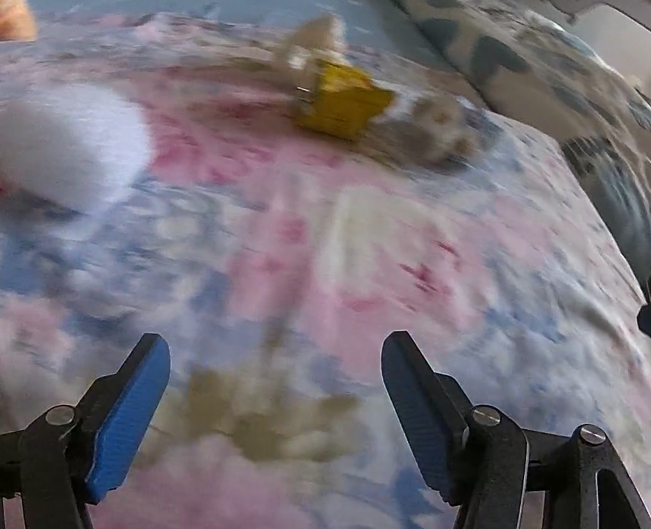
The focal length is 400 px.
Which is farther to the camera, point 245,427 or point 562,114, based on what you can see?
point 562,114

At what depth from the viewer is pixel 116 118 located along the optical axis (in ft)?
0.514

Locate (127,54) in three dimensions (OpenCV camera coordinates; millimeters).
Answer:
(-167, -181, 275)

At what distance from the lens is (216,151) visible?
0.742 ft

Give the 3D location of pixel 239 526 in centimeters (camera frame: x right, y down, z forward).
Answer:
(-2.6, 9.1, 11.2)

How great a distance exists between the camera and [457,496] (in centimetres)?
6.8

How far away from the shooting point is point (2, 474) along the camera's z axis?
0.173ft

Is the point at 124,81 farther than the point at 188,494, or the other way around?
the point at 124,81

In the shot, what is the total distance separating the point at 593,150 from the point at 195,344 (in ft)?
1.847

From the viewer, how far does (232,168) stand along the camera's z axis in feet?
0.723

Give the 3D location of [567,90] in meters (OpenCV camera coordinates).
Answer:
(0.424, -0.280, 0.534)

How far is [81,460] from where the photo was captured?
61mm

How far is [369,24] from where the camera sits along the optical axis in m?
0.752

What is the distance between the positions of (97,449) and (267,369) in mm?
93

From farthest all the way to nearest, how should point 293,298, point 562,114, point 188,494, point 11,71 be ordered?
point 562,114 > point 11,71 > point 293,298 > point 188,494

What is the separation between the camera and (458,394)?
0.089m

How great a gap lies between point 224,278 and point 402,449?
0.107 metres

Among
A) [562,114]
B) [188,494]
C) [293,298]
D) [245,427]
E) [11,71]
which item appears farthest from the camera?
[562,114]

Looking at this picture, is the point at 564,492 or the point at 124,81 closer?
the point at 564,492

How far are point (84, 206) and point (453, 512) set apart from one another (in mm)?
217

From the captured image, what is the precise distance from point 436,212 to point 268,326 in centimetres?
13.9

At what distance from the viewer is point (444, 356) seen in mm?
181

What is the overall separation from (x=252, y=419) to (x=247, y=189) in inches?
4.95
